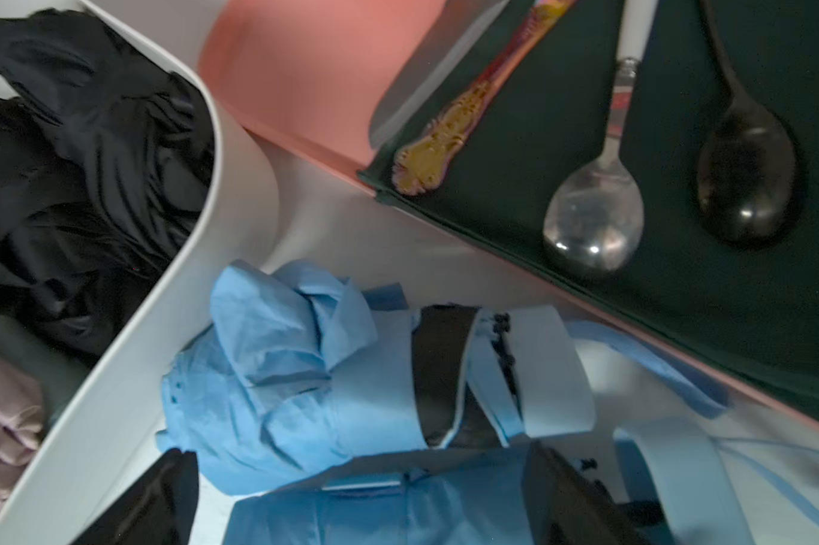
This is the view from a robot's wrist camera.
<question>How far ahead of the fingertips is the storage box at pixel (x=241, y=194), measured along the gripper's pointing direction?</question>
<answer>9.5 cm</answer>
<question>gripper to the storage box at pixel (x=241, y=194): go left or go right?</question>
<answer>Left</answer>
